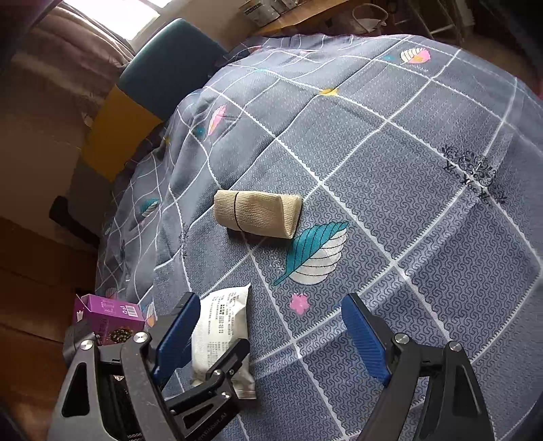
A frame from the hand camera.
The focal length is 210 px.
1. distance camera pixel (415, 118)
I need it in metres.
I'd say 0.151 m.
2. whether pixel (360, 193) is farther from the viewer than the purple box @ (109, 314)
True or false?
false
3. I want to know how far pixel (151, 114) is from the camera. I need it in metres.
Around 0.626 m.
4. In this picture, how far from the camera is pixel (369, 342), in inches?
Pixel (369, 342) sits about 2.9 in away.
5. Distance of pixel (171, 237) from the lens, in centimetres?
34.4 cm.
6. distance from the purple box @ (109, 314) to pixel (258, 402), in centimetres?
Roughly 30.6 cm.
